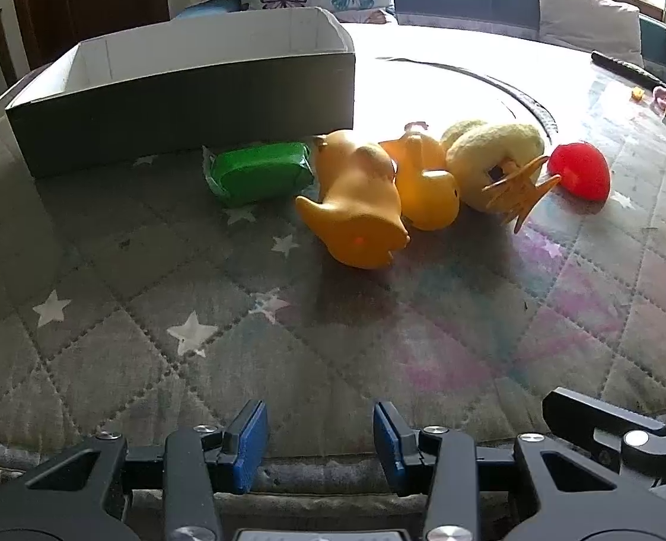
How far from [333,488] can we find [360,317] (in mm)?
84

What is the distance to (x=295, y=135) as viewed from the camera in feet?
1.104

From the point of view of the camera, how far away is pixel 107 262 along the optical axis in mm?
237

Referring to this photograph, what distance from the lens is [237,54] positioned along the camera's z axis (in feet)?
1.462

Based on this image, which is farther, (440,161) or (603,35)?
(603,35)

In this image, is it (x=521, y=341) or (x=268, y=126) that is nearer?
(x=521, y=341)

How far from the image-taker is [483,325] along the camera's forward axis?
207 mm

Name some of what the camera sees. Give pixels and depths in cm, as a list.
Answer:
- grey cardboard box (177,119): 30.5 cm
- yellow plush chick (491,161): 23.5 cm
- green packet (260,172): 25.3 cm
- red ball-like toy (580,169): 28.9 cm

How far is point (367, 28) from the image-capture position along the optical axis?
0.625 metres

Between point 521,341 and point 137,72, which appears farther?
point 137,72

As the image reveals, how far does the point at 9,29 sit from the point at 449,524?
2.747 m

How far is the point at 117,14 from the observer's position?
6.188ft

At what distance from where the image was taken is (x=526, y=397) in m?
0.178

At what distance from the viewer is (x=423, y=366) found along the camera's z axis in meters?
0.190

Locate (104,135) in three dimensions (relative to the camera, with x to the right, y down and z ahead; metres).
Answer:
(-0.176, -0.108, 0.299)

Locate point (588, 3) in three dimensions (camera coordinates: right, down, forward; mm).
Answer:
(1198, -1281, 1542)

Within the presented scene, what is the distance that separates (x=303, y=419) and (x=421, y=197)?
13.6cm

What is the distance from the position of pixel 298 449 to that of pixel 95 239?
7.37 inches
